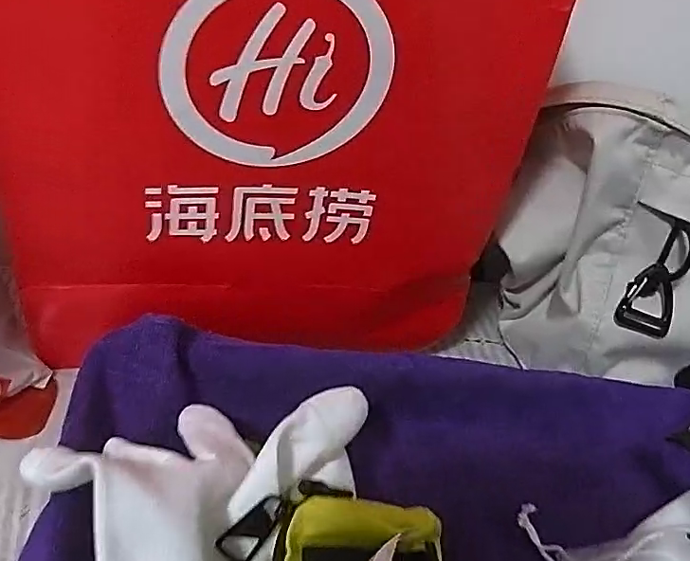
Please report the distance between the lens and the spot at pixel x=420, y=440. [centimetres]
26.8
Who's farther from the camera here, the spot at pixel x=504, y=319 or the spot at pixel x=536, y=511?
spot at pixel x=504, y=319
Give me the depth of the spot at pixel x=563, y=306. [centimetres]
30.2
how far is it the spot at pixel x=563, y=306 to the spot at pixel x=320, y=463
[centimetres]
17.3
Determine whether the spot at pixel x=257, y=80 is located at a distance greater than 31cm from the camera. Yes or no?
No.
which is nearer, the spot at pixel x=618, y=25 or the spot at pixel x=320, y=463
spot at pixel x=320, y=463
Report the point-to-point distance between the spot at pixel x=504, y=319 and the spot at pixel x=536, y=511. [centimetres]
13.0
